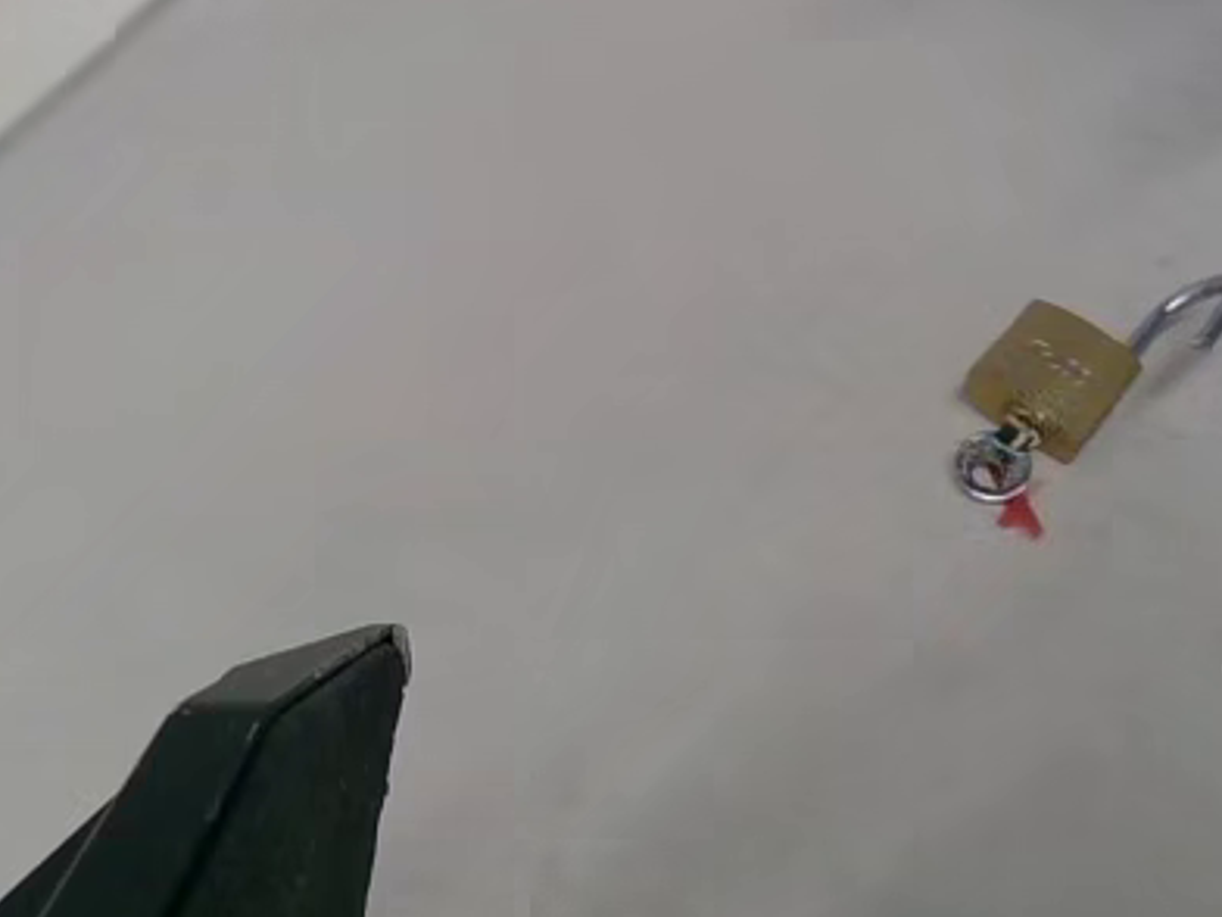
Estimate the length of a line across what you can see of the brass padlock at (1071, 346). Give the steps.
True size ≈ 2.3 cm
Endpoints: (1036, 303), (1115, 400)
Size in the image = √((1115 − 1036)² + (400 − 303)²) = 125 px
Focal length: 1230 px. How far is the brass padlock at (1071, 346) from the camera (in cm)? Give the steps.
Depth = focal length × true size / size in the image = 1230 × 2.3 / 125 = 22.6 cm
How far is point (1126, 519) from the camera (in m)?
0.20
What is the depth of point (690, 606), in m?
0.19
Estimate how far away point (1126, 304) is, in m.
0.23
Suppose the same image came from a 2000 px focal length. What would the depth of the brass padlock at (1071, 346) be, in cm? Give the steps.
Depth = focal length × true size / size in the image = 2000 × 2.3 / 125 = 36.8 cm
